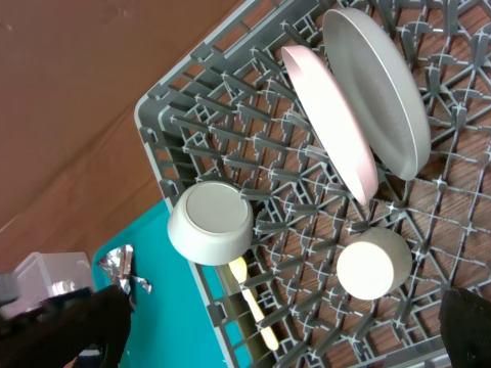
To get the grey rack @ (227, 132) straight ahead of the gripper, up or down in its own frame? down
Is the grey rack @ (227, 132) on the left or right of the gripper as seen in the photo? left
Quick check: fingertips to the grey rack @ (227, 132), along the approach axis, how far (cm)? 42.9
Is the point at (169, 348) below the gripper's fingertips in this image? yes
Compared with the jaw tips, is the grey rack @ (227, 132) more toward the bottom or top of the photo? top
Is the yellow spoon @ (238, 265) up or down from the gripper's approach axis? down
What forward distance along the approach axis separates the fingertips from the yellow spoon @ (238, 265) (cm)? 30.8
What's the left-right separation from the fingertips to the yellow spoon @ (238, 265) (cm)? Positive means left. 6.7
